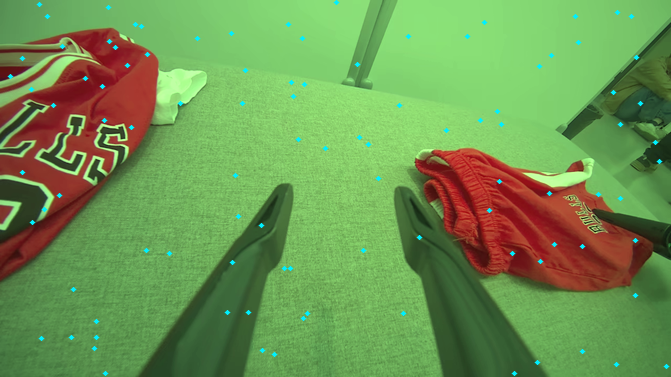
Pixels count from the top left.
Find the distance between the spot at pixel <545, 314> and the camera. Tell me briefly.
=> 0.207 metres, roughly.
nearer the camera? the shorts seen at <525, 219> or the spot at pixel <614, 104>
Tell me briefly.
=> It's the shorts seen at <525, 219>.
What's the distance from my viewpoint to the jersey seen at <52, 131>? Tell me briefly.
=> Close to 0.168 metres.
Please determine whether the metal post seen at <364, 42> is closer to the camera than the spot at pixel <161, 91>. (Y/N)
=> N
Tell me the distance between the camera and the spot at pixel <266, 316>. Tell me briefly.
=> The camera is 0.151 metres from the spot at pixel <266, 316>.
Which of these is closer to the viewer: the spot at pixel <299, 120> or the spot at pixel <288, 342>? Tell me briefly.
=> Closer: the spot at pixel <288, 342>
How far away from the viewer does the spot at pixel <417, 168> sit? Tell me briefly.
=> 0.253 metres, roughly.
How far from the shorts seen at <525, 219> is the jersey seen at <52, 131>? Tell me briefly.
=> About 0.367 metres.
